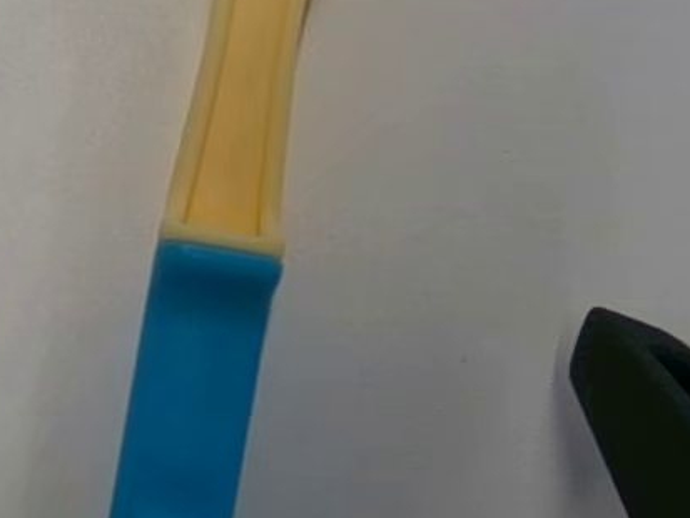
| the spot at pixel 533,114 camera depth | 15.2 centimetres |
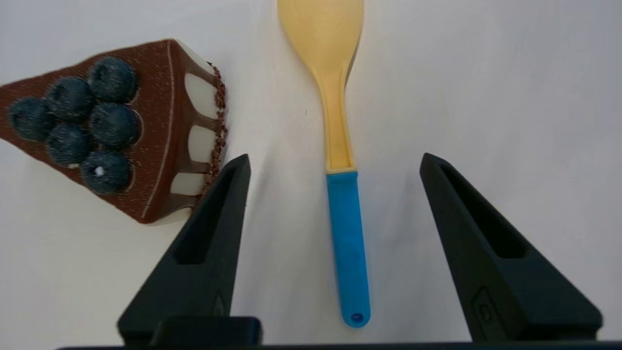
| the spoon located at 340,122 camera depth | 15.0 centimetres |
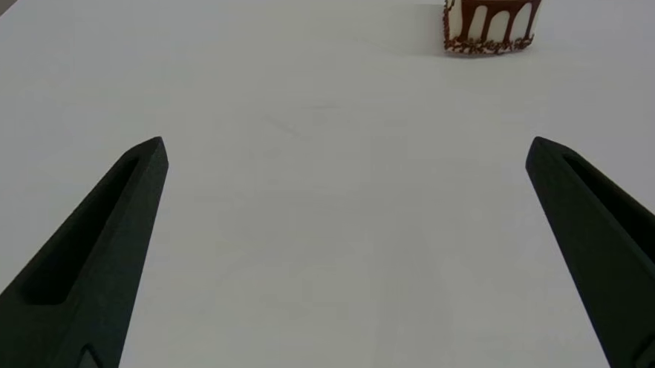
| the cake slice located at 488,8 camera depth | 35.4 centimetres |
